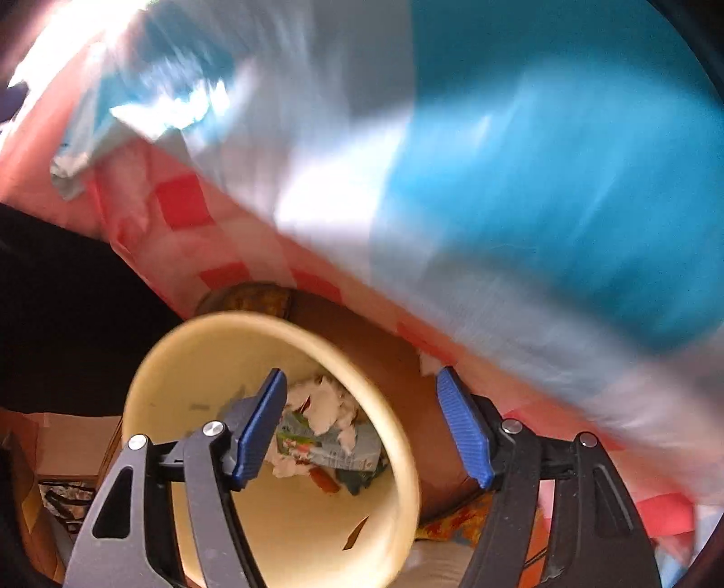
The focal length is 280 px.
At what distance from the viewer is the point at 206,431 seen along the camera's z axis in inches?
2.68

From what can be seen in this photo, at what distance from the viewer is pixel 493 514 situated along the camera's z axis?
0.04 metres

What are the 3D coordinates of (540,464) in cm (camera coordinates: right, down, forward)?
(4.7, 4.2, 5.3)

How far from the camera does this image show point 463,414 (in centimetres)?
8.2

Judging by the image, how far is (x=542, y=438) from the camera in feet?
0.22

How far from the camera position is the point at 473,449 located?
7.1 centimetres

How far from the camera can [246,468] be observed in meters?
0.06

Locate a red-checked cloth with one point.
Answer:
(181, 204)

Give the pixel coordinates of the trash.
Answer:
(326, 430)

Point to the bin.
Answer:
[226, 319]

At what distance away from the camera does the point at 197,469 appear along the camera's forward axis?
5.4 cm

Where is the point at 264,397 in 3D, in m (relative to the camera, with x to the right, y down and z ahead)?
(-0.034, 0.033, 0.090)

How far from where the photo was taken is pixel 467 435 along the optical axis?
77 millimetres
